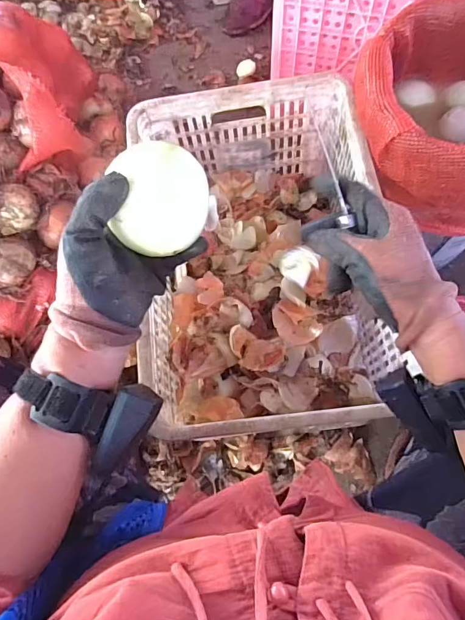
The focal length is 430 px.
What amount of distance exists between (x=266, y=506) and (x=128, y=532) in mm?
119

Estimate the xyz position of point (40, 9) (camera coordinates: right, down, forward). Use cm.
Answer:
(-49.8, -77.8, 109.0)

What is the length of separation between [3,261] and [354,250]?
60.3cm

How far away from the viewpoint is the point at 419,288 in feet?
1.02

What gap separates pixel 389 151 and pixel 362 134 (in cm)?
6.3

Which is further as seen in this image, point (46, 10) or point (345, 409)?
point (46, 10)

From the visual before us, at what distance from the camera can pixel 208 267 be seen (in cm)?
73.7

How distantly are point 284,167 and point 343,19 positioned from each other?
0.847ft

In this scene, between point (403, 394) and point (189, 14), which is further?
point (189, 14)

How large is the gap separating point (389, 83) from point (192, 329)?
1.425ft

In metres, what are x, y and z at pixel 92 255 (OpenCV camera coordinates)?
(-0.107, -0.042, 0.327)

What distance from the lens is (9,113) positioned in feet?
2.32

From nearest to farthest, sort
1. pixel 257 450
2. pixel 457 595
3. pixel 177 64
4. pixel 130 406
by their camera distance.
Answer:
pixel 457 595
pixel 130 406
pixel 257 450
pixel 177 64

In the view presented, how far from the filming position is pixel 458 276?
899mm

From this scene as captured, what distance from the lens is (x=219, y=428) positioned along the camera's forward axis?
1.670ft

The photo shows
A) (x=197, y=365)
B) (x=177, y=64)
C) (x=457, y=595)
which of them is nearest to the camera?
(x=457, y=595)

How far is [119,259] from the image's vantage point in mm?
352

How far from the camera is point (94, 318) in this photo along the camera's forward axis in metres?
0.33

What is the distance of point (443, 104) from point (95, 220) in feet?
2.04

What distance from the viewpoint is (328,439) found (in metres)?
0.77

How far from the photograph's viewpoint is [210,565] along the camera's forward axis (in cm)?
26.4

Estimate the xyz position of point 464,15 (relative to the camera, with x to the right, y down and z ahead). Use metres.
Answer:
(0.333, -0.423, 0.606)

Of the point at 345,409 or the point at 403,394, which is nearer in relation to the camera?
the point at 403,394
